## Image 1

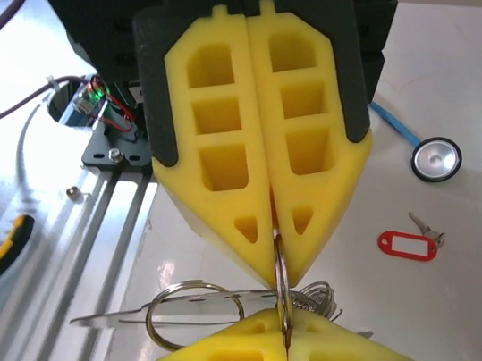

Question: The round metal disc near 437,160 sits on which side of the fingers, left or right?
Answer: To line up with the round metal disc near 437,160, the gripper must shift right.

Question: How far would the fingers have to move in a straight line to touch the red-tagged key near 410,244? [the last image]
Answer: Distance from the fingertips to the red-tagged key near 410,244: 232mm.

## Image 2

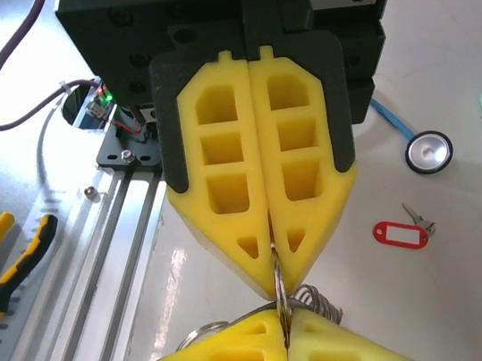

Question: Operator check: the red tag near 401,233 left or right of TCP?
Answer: In this image, the red tag near 401,233 sits on the gripper's right.

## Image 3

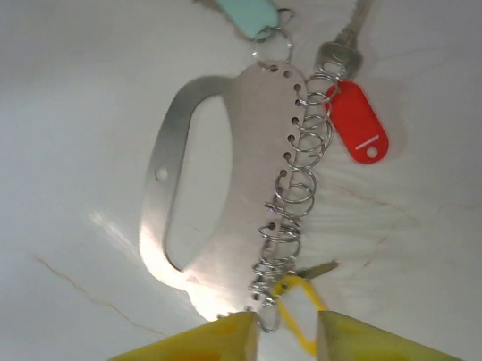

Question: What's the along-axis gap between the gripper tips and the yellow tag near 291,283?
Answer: The along-axis distance from the fingertips to the yellow tag near 291,283 works out to 85mm.

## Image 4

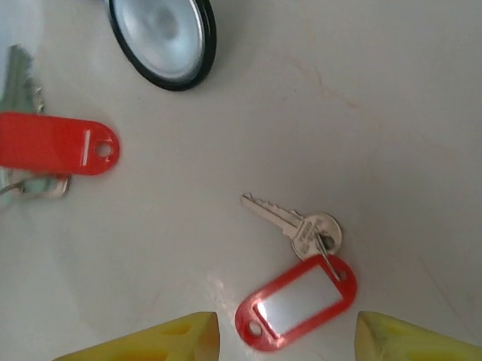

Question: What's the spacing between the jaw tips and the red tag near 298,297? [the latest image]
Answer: Straight-line range from the fingertips to the red tag near 298,297: 31mm.

